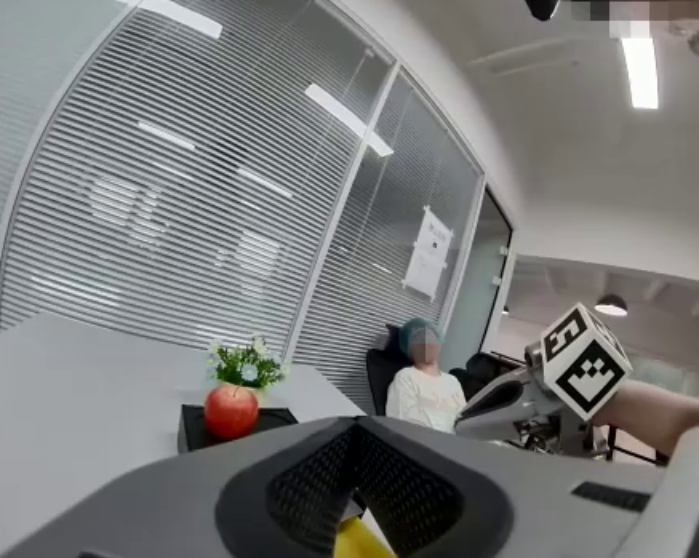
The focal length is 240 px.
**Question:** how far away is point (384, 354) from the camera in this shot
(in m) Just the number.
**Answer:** 1.129

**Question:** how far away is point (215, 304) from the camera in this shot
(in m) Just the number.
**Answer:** 0.803

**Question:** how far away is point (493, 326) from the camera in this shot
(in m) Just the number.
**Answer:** 2.179

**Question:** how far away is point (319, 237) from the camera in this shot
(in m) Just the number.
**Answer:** 1.007

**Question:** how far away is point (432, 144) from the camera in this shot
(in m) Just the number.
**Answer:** 1.365

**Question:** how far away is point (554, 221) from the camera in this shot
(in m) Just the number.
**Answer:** 2.073

